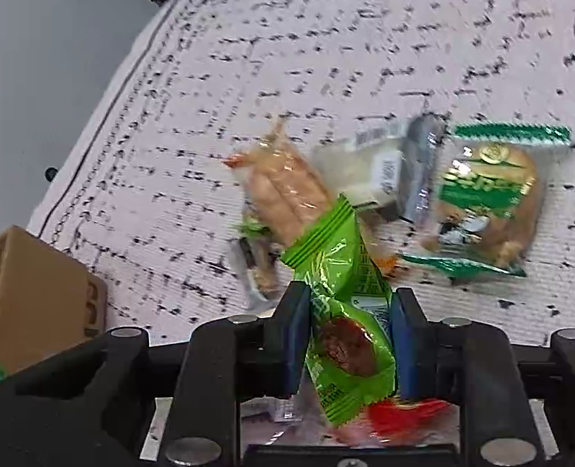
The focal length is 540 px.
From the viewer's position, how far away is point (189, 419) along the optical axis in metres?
0.068

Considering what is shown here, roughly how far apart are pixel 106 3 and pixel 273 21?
4.041 ft

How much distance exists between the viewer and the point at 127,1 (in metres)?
1.476

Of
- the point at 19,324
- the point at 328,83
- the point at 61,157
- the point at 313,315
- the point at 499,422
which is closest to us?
the point at 499,422

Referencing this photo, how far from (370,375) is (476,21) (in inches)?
10.26

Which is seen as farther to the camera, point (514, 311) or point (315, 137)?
point (315, 137)

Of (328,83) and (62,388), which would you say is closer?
(62,388)

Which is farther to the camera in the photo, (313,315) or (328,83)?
(328,83)

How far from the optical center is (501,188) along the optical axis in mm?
215

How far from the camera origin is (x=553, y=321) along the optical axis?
195mm

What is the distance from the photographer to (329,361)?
0.127 m

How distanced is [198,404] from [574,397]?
0.055 meters

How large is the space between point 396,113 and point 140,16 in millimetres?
1448

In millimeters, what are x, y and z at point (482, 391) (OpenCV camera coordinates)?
(28, 24, 73)

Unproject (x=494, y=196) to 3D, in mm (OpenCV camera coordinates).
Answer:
(87, -15, 216)

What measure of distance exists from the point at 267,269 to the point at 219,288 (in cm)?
4.4

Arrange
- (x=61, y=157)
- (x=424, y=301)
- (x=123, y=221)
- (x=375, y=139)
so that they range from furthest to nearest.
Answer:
1. (x=61, y=157)
2. (x=123, y=221)
3. (x=375, y=139)
4. (x=424, y=301)

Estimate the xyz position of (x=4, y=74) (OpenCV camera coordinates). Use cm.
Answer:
(-76.7, -39.4, 125.0)

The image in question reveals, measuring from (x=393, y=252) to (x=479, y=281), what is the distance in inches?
1.96

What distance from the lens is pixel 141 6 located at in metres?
1.517

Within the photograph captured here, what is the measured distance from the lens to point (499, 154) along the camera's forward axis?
22.5cm

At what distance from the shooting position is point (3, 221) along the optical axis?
131.7cm

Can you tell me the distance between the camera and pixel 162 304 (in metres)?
0.359
